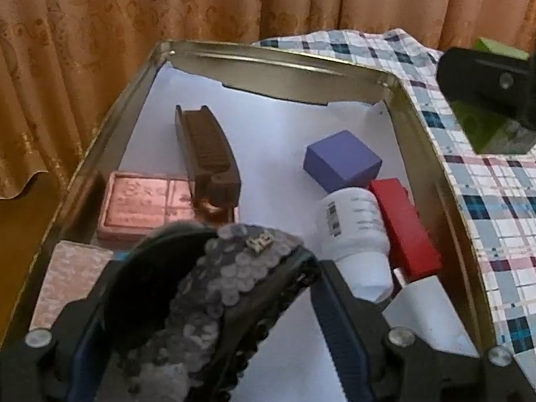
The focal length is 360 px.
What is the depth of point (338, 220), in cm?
16.9
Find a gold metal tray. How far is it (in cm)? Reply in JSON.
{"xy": [293, 76], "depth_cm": 28.0}
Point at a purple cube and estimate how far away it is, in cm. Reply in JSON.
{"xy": [339, 160], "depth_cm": 21.7}
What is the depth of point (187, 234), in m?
0.10
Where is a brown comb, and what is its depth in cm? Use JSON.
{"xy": [212, 168], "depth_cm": 18.1}
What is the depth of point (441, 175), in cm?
18.1
